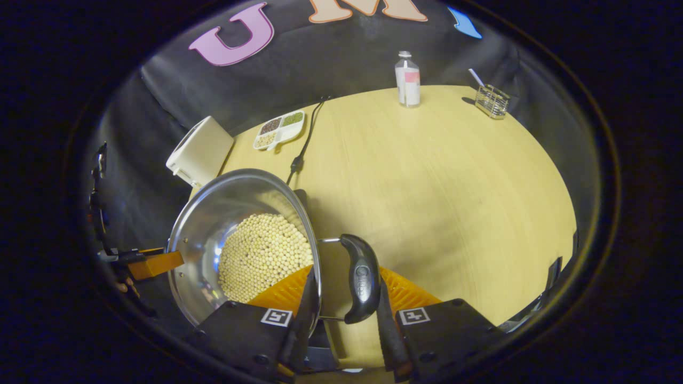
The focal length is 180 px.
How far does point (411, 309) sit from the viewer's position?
0.064 metres

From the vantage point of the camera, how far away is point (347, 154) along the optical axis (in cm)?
35.5

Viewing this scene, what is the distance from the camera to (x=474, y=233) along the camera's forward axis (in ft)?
0.671

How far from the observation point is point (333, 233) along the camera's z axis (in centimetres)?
27.2

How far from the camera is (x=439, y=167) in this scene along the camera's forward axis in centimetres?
28.3

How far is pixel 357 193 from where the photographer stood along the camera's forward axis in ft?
0.984

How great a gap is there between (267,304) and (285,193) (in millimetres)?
110

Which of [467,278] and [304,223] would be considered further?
[467,278]

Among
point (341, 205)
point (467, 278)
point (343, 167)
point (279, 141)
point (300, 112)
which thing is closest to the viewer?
point (467, 278)

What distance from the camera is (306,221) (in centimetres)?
13.0

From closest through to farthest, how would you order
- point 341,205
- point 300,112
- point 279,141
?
point 341,205
point 279,141
point 300,112

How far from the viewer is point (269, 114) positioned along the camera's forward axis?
54.5 centimetres

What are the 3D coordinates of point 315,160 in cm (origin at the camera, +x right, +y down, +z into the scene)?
(-5.8, -9.0, 37.0)

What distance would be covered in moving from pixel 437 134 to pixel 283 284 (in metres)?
0.412

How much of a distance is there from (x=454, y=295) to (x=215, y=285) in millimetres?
366

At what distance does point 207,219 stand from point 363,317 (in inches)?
10.27

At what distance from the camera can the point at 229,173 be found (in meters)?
0.189

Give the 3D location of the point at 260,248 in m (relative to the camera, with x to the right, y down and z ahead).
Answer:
(-0.108, 0.079, 0.202)

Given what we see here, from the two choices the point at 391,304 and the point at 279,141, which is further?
the point at 279,141

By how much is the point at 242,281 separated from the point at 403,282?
8.27 inches

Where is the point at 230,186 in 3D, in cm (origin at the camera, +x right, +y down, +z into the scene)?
(-15.2, -1.4, 19.8)

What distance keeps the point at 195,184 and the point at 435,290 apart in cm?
63.3

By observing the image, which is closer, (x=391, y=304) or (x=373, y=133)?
(x=391, y=304)
